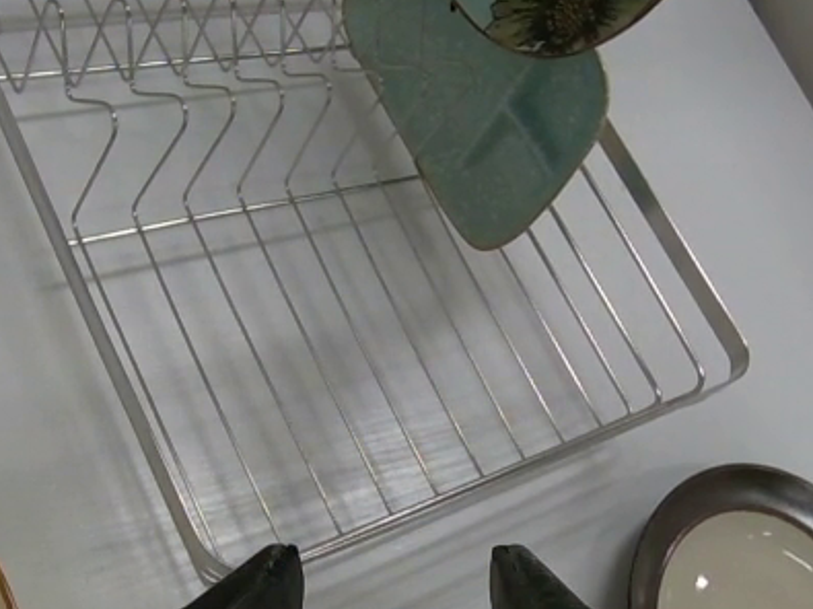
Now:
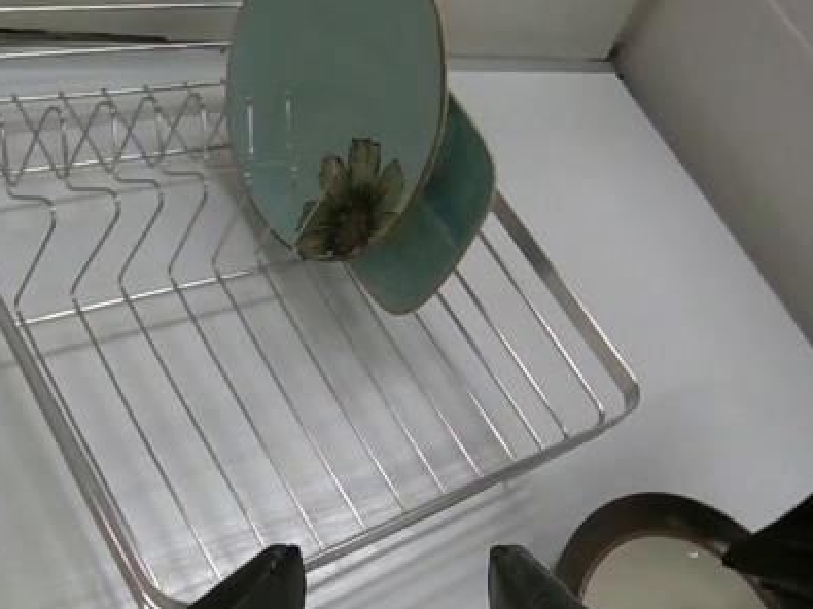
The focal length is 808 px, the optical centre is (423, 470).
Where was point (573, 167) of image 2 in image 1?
[682, 91]
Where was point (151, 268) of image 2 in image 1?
[219, 185]
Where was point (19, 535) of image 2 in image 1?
[70, 472]
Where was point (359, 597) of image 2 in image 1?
[423, 558]
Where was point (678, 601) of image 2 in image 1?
[764, 583]
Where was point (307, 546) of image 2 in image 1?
[372, 500]
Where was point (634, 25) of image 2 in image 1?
out of view
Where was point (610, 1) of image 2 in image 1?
out of view
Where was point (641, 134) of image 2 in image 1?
[760, 56]
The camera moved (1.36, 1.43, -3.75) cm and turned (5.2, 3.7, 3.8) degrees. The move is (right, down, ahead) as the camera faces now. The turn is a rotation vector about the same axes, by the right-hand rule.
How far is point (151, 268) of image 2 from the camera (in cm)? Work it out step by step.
Same point in image 1: (219, 185)
Lens distortion: small
Corrected for the turn = (219, 185) rotated by (-5.2, -3.7, -3.8) degrees = (153, 276)
Disparity in y = 276 − 268 = 8 px, too small to triangulate
Depth ≈ 51.7 cm
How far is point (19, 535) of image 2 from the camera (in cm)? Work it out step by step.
Same point in image 1: (70, 472)
Lens distortion: small
Corrected for the turn = (70, 472) rotated by (-5.2, -3.7, -3.8) degrees = (7, 573)
Disparity in y = 573 − 535 = 38 px
Pixels from centre = 573 − 470 = 103 px
Depth = (focal length × move down − pixels from centre × move ahead) / disparity = (808 × 1.43 − 103 × (-3.75)) / 38 = (1155.44 − (-386.25)) / 38 = 1541.69 / 38 = 40.6 cm
